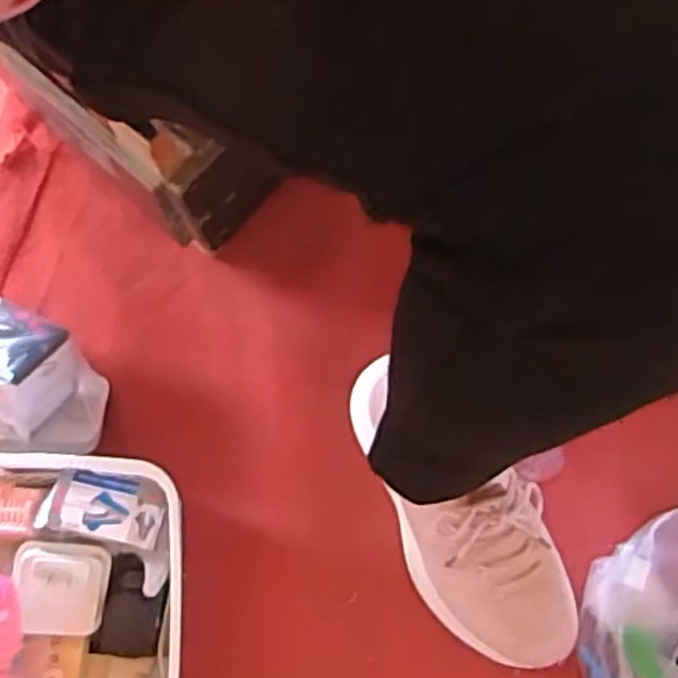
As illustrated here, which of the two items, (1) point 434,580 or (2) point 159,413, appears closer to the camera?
(1) point 434,580

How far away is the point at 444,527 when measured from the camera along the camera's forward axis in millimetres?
527

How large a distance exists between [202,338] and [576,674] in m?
0.397

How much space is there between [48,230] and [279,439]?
0.863ft

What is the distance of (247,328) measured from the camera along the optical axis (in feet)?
2.133

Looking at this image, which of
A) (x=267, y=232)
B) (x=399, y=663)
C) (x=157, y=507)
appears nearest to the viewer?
(x=157, y=507)

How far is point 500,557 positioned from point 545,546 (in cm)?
3.7

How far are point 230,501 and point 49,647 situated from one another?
6.38 inches

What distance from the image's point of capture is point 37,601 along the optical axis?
510 mm

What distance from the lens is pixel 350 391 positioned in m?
0.624

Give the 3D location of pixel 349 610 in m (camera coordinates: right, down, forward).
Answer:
(0.008, 0.213, 0.604)

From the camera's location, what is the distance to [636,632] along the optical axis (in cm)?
56.8

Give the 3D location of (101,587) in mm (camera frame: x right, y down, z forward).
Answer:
(-164, 173, 538)

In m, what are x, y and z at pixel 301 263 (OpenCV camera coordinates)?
(-0.032, -0.064, 0.666)

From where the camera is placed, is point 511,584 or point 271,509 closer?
point 511,584

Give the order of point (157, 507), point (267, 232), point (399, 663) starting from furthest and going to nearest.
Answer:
1. point (267, 232)
2. point (399, 663)
3. point (157, 507)

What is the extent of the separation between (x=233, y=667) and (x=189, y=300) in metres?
0.294

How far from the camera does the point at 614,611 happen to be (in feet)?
1.875

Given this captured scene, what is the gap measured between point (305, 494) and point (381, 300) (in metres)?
0.171

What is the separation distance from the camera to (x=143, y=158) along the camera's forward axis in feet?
1.653

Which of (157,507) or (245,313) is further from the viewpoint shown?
(245,313)

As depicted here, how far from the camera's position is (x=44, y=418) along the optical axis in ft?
1.866

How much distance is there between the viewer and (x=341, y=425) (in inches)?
24.36
